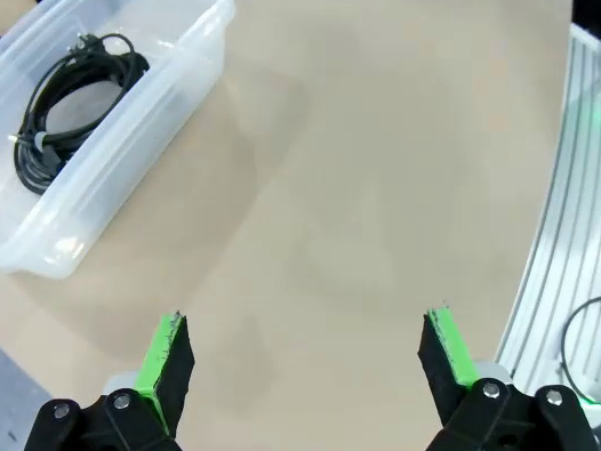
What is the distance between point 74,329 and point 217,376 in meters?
0.139

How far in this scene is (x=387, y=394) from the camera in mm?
319

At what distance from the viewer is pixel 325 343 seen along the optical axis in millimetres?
334

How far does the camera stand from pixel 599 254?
54.0 centimetres

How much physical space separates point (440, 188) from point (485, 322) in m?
0.138

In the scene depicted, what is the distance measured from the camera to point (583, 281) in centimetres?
52.2

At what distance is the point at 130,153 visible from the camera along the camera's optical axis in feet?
1.104

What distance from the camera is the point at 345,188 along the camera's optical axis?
39.1 cm

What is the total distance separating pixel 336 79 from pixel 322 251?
0.206 metres

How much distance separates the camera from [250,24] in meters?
0.478

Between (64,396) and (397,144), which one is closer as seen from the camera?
(64,396)

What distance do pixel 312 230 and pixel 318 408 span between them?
0.511 feet

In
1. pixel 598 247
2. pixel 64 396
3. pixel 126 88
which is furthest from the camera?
pixel 598 247

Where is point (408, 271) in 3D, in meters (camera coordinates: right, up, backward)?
(0.097, -0.041, -0.363)

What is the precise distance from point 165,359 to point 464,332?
0.301 meters

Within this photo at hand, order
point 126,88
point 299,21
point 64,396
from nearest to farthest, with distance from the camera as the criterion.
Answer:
point 64,396 → point 126,88 → point 299,21

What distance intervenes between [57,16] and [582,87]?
0.909 meters

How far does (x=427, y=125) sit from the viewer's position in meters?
0.428

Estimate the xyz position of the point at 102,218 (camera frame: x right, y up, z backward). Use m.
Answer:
(-0.181, 0.008, -0.349)

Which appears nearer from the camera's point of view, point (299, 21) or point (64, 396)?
point (64, 396)

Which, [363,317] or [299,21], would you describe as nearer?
[363,317]

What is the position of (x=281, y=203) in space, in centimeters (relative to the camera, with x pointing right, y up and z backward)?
(-1.7, 2.0, -38.2)

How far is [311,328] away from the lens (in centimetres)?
33.9
